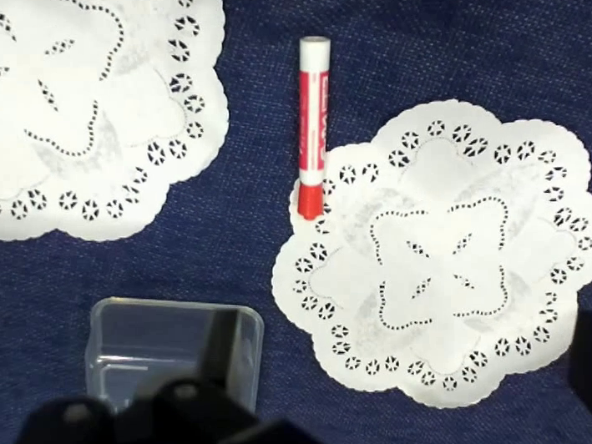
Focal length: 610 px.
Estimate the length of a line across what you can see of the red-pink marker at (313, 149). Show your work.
Physical span ~ 12.0 cm
Edges: (313, 219), (315, 37)
Apparent span = sqrt((315 - 313)**2 + (219 - 37)**2) = 182 px
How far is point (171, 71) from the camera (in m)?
0.374
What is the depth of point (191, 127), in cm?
39.4
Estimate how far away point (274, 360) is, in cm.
50.1
